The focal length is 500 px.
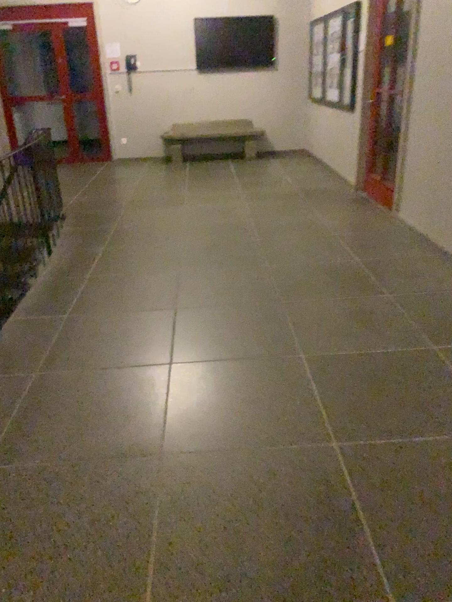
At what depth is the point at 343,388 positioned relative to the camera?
2328 mm

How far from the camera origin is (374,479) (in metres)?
1.81

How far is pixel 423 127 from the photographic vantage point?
3.99m

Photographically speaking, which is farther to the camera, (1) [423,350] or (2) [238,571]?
(1) [423,350]

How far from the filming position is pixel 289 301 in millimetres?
3221

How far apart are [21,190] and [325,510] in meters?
3.07

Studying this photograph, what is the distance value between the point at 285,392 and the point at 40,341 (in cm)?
146

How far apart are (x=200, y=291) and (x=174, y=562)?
206cm

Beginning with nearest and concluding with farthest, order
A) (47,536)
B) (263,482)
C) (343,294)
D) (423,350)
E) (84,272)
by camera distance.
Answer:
(47,536)
(263,482)
(423,350)
(343,294)
(84,272)

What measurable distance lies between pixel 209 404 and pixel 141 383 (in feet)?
1.26

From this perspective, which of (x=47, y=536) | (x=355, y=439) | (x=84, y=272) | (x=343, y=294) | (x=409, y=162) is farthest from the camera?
(x=409, y=162)

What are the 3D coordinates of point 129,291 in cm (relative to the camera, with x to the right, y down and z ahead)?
(-66, -2, 347)

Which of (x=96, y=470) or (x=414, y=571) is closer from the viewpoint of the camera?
(x=414, y=571)

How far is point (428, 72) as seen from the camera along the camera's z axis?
12.5ft

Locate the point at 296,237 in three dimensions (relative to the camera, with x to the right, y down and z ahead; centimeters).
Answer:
(63, -50, 442)

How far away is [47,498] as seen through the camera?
1795 mm

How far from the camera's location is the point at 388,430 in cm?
205

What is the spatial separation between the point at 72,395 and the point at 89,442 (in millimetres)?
379

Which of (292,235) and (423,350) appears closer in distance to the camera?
(423,350)

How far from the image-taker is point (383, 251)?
13.1ft

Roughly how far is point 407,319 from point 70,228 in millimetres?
3333

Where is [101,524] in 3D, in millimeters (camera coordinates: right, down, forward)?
(-413, 768, 1676)

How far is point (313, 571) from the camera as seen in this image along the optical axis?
4.89ft
